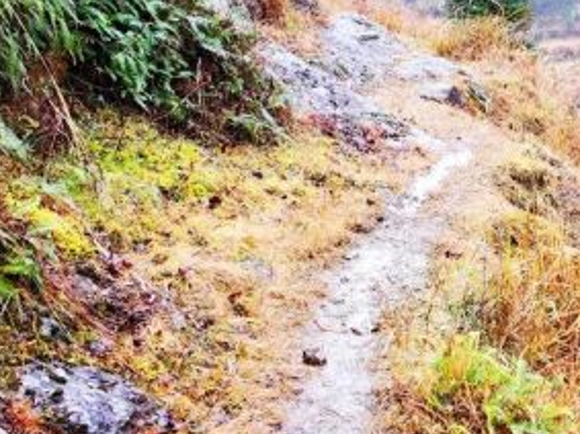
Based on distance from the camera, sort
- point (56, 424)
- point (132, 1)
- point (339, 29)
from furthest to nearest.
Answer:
point (339, 29) > point (132, 1) > point (56, 424)

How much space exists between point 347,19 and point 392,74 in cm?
185

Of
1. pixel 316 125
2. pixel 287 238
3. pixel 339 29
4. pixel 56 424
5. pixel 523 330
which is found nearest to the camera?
pixel 56 424

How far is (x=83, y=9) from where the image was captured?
528 centimetres

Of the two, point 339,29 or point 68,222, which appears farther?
point 339,29

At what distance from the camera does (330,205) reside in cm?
553

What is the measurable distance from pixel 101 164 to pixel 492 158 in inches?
161

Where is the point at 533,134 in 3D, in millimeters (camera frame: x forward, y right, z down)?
(9564, 3312, -1142)

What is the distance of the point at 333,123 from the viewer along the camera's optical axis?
23.5ft

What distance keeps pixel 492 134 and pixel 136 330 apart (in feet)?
19.4

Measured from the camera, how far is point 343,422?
3.20 meters

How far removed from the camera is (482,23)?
12.4 metres

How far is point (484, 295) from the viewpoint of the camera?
4058 millimetres

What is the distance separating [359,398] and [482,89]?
7.63 metres

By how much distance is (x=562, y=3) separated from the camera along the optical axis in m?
75.8

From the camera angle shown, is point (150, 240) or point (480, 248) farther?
point (480, 248)

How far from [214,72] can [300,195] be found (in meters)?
1.36

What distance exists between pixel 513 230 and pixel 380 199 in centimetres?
112

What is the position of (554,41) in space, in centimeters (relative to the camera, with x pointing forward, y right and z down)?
(5977, 2230, -1483)

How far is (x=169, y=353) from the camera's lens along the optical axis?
3.42 m

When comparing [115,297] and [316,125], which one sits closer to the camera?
[115,297]

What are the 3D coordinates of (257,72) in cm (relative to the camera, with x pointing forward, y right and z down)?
(650, -24, -122)

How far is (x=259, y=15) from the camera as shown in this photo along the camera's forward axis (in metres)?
9.19
